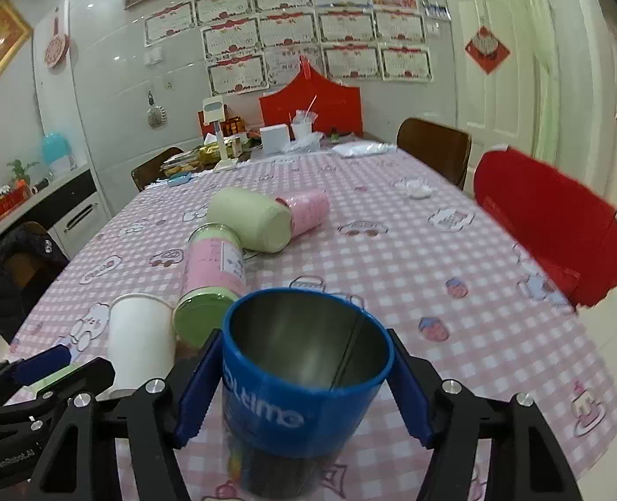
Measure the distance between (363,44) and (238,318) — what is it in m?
1.383

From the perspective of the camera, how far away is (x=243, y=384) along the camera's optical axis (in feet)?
0.265

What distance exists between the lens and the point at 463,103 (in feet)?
3.791

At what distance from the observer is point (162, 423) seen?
5.8 cm

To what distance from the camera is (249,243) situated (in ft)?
1.075

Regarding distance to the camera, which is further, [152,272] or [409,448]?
[152,272]

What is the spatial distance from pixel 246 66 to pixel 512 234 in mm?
1239

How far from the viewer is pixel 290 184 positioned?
1.912ft

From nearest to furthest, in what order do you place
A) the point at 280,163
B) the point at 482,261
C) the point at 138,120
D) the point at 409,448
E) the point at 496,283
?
the point at 409,448 → the point at 496,283 → the point at 482,261 → the point at 280,163 → the point at 138,120

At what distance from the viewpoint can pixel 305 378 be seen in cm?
13.8

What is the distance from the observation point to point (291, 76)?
3.562 ft

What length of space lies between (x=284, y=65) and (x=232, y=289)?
1227 mm

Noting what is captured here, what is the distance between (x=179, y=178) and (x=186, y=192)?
0.124 metres

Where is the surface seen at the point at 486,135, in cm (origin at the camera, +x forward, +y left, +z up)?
(174.3, -146.6, 96.6)

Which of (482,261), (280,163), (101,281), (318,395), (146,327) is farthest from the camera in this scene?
(280,163)

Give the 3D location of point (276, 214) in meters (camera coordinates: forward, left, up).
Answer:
(0.322, 0.038, 0.043)

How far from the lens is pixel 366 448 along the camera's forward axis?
144mm

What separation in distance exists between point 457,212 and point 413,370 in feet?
1.289

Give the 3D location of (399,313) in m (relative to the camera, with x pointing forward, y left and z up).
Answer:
(0.245, -0.087, -0.059)

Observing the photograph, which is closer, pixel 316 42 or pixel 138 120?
pixel 316 42

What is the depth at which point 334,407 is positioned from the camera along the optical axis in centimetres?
7.9

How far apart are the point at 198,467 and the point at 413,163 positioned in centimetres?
70.3
